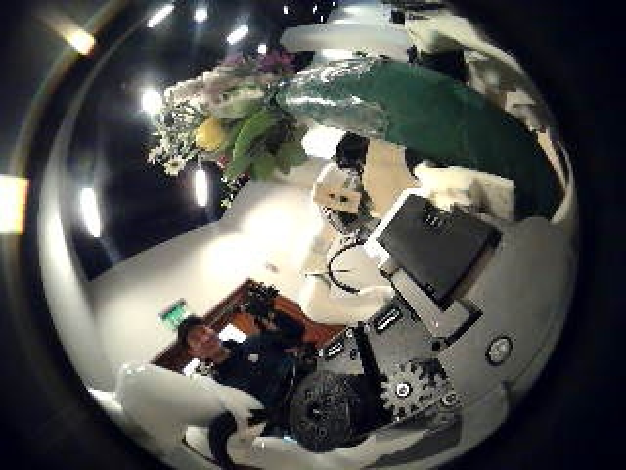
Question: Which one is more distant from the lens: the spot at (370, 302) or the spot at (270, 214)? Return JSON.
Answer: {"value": "spot at (270, 214)"}

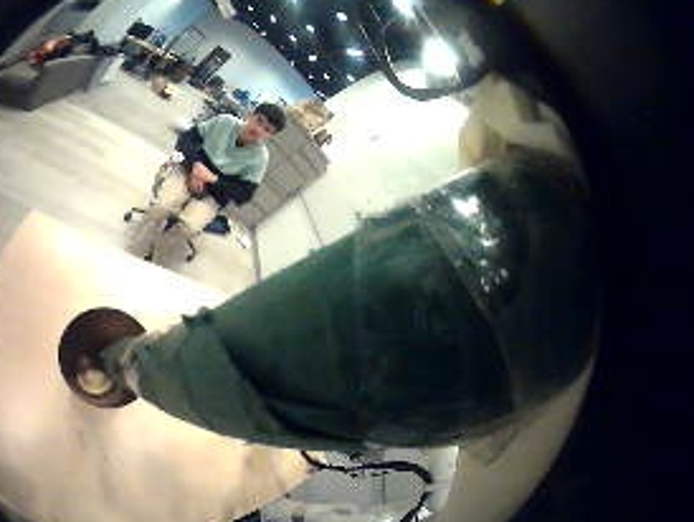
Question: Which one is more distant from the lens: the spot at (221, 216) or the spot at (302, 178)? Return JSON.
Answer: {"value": "spot at (302, 178)"}

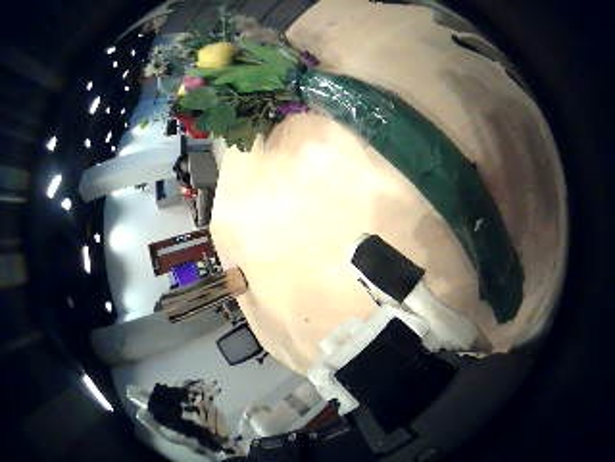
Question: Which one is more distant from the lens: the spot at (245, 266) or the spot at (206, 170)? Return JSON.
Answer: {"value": "spot at (206, 170)"}

